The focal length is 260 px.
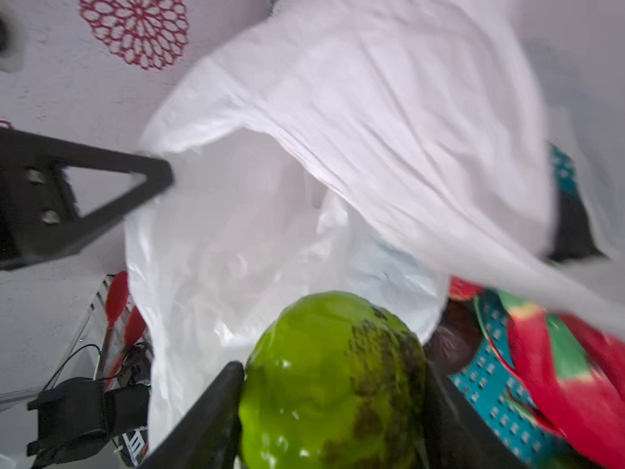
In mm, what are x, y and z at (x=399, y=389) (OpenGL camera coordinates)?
(26, -44, -78)

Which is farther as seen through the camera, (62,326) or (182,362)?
(62,326)

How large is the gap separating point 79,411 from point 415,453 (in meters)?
0.459

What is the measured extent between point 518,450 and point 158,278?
331 mm

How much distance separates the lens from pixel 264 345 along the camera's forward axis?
0.088 metres

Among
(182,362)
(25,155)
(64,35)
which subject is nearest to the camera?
(25,155)

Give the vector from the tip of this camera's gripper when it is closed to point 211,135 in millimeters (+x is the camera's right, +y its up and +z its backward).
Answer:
(-67, 105, -69)

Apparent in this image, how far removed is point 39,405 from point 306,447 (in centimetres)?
46.3

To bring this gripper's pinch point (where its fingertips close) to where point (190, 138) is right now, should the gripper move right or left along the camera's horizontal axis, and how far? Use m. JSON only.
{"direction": "left", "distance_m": 0.082}

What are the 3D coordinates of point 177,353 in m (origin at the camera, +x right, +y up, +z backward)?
(-0.092, -0.077, -0.191)

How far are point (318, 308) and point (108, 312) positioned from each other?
0.677m

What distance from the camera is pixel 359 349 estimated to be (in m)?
0.080

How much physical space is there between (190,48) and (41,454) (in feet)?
2.116

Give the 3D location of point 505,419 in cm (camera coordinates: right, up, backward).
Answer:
(18.2, -16.3, -23.6)

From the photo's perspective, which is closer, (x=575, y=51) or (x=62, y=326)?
(x=575, y=51)

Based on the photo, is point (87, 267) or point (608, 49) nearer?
point (608, 49)

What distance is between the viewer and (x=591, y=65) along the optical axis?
25.4 cm

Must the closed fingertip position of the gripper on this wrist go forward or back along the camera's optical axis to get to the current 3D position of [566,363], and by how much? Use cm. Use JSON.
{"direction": "forward", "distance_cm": 6.3}

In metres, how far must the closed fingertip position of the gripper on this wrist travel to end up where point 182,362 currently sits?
0.140

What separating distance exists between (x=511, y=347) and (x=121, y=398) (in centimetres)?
50.7

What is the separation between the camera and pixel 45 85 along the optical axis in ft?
1.500

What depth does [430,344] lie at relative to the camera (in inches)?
9.14

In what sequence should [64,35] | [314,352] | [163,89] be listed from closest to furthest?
1. [314,352]
2. [64,35]
3. [163,89]

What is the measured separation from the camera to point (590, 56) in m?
0.256

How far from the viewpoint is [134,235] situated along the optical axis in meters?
0.180

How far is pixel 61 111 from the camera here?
483 mm

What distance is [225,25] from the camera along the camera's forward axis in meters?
0.587
